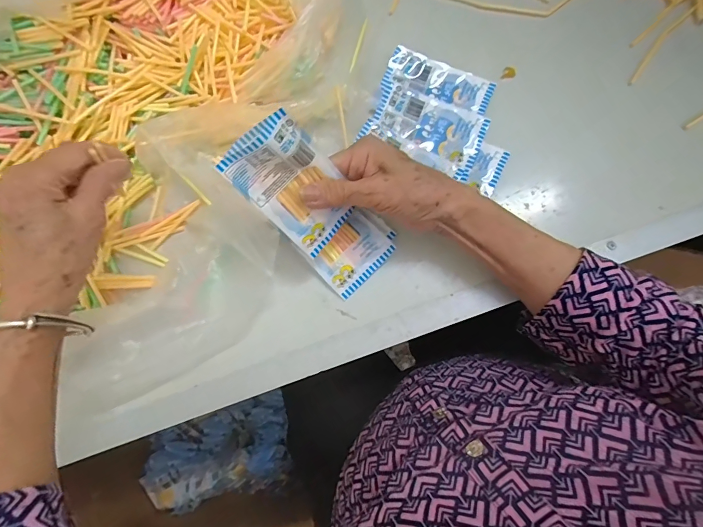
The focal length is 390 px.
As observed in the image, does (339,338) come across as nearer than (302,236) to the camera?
No

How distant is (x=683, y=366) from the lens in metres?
0.266

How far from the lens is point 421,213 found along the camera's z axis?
29.2 centimetres

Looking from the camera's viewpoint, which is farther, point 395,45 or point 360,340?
point 395,45

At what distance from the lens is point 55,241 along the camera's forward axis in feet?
0.802

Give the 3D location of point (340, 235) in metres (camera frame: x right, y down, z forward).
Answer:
(-0.010, -0.025, 0.359)

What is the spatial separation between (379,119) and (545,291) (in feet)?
0.708

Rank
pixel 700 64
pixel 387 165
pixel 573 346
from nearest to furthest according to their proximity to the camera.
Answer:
pixel 387 165 → pixel 573 346 → pixel 700 64

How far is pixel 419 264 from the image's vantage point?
358 mm

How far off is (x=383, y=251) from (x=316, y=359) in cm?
11.3

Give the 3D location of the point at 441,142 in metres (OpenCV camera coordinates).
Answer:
(0.086, -0.116, 0.378)

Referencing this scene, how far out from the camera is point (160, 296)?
308 mm

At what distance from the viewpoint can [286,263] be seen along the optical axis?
14.27 inches

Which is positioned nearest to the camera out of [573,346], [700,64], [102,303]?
[573,346]

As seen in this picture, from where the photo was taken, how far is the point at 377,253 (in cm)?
35.3

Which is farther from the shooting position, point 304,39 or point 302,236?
point 304,39

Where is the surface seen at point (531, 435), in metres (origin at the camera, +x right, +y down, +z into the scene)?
(0.121, 0.116, 0.266)

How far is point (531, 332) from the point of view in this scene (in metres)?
0.340

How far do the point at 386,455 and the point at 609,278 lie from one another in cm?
23.2

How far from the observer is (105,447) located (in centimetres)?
34.4

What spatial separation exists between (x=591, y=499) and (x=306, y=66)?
39.4cm

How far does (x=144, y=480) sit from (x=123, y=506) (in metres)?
0.060

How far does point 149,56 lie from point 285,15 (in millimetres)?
141
